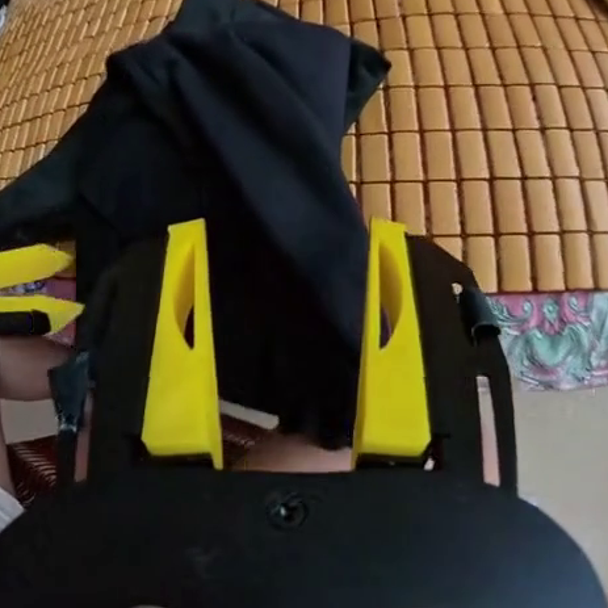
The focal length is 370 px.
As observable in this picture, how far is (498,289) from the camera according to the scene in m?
0.223

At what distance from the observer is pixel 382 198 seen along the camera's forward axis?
0.242 meters

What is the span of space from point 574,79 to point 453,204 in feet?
0.512

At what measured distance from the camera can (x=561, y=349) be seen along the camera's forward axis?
0.717 ft

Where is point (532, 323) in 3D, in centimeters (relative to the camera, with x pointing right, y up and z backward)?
(15.0, -1.9, -22.1)

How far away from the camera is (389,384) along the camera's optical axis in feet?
0.243

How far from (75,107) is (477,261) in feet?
1.396

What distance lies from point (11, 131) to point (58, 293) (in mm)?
251

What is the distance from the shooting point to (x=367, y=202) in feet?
0.804

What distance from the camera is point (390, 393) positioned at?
73 millimetres

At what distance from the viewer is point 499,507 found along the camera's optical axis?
0.169 feet

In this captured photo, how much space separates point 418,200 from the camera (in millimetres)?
236

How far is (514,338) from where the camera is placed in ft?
0.740

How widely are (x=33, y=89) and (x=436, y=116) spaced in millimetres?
483

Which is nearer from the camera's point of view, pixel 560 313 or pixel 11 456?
pixel 560 313

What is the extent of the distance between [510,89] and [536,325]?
6.83 inches

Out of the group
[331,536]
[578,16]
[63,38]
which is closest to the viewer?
[331,536]

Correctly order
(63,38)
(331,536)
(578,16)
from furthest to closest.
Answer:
1. (63,38)
2. (578,16)
3. (331,536)

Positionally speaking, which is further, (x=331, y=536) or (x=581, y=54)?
(x=581, y=54)

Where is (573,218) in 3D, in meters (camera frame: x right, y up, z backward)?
(0.187, 0.049, -0.211)

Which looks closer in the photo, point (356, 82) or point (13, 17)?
point (356, 82)

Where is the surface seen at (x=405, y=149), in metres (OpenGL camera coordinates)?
(0.073, 0.107, -0.239)

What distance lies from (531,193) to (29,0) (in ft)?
2.653
